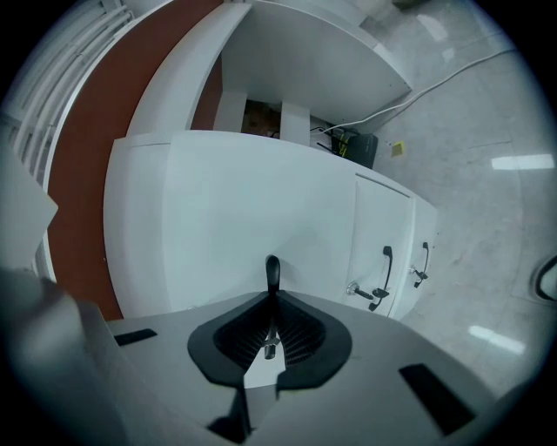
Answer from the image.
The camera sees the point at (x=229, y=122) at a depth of 50.5cm.
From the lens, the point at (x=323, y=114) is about 58.4cm away.
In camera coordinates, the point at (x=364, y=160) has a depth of 54.9cm.
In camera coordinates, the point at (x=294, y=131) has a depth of 57.3cm.
